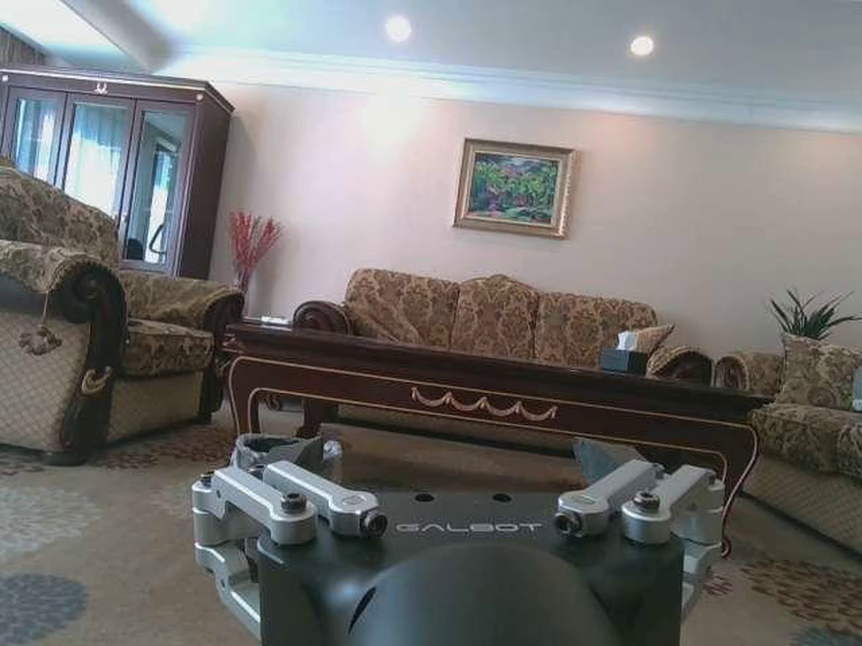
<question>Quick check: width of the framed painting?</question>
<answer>30 inches</answer>
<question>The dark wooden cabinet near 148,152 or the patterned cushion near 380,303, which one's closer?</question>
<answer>the patterned cushion</answer>
